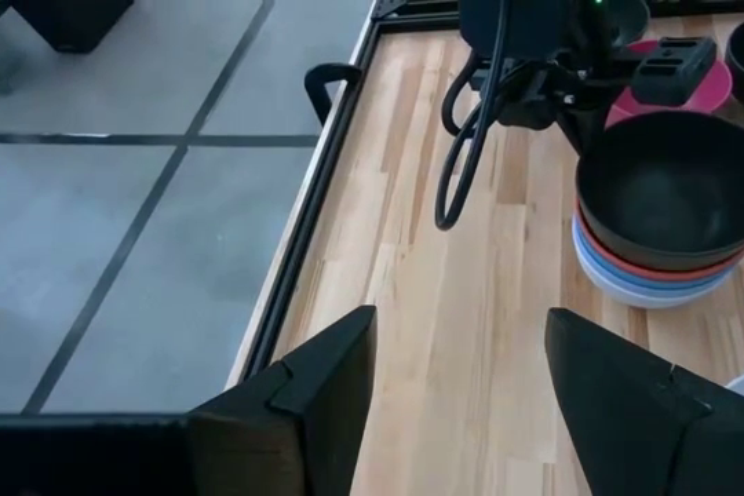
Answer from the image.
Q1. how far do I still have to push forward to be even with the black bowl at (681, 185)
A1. 0.323 m.

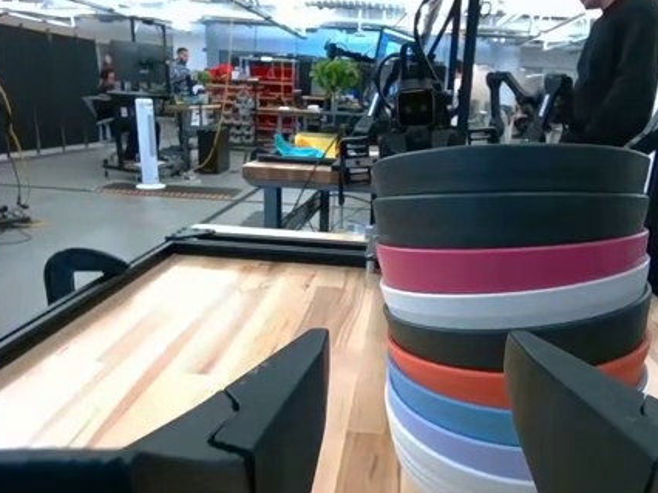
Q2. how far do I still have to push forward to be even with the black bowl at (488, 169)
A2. 0.122 m.

